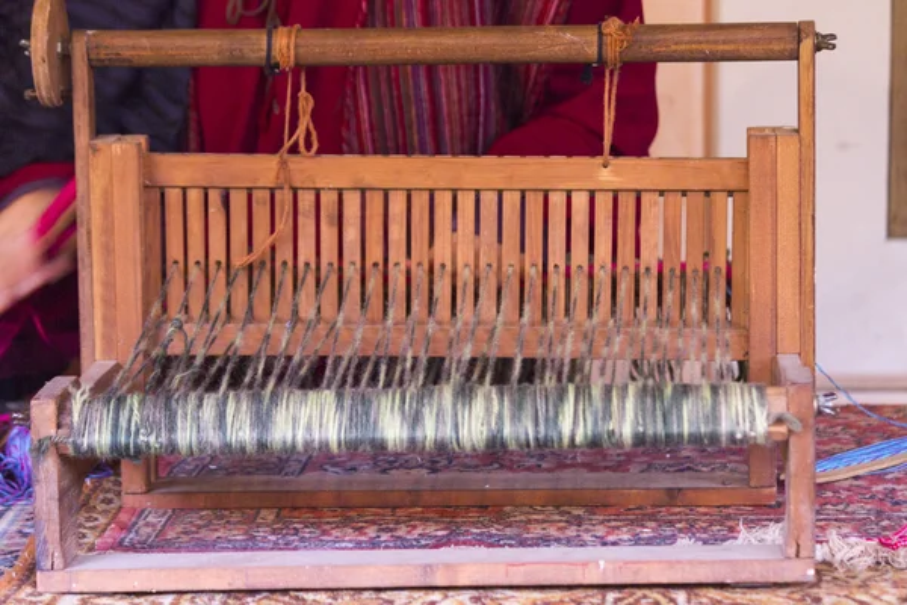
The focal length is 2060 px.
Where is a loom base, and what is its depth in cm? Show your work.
Location: (425, 569)
Opposite edges: (38, 575), (812, 563)
Apparent size = sqrt((812 - 38)^2 + (575 - 563)^2) = 774 px
True size: about 52.0 cm
Distance = focal length * true size / apparent size = 2060 * 52.0 / 774 = 138.4 cm
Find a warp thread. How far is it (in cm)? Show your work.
Location: (419, 419)
Opposite edges: (74, 425), (764, 413)
Apparent size = sqrt((764 - 74)^2 + (425 - 413)^2) = 690 px
True size: about 46.0 cm
Distance = focal length * true size / apparent size = 2060 * 46.0 / 690 = 137.3 cm
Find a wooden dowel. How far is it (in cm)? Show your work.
Location: (449, 47)
Opposite edges: (92, 47), (794, 41)
Apparent size = sqrt((794 - 92)^2 + (47 - 41)^2) = 702 px
True size: about 51.8 cm
Distance = focal length * true size / apparent size = 2060 * 51.8 / 702 = 152.0 cm
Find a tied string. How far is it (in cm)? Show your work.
Location: (295, 136)
Opposite edges: (265, 251), (298, 27)
Apparent size = sqrt((298 - 265)^2 + (251 - 27)^2) = 226 px
True size: about 16.7 cm
Distance = focal length * true size / apparent size = 2060 * 16.7 / 226 = 152.2 cm
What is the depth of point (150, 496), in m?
1.59
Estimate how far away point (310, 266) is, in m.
1.57
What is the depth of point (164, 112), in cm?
190.1
